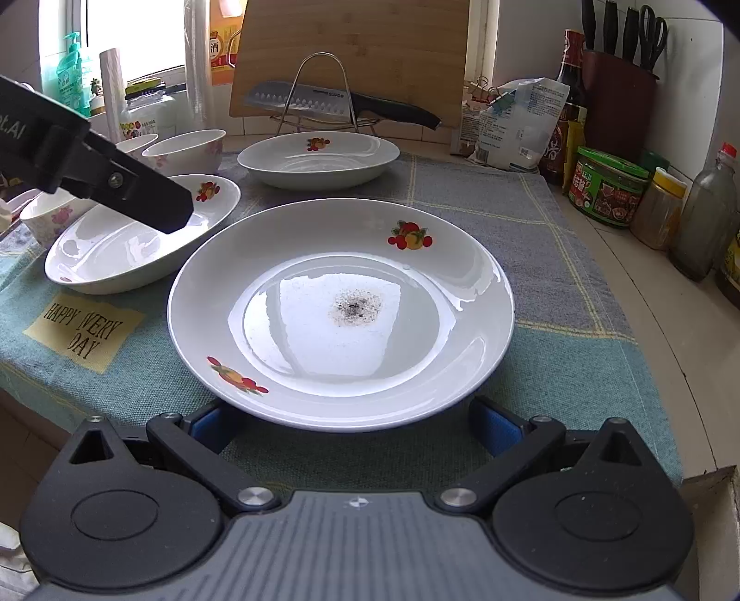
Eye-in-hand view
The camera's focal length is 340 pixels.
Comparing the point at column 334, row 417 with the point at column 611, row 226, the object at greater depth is the point at column 611, row 226.
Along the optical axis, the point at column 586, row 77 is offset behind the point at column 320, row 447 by 17.8cm.
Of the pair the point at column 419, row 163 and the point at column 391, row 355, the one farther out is the point at column 419, row 163.
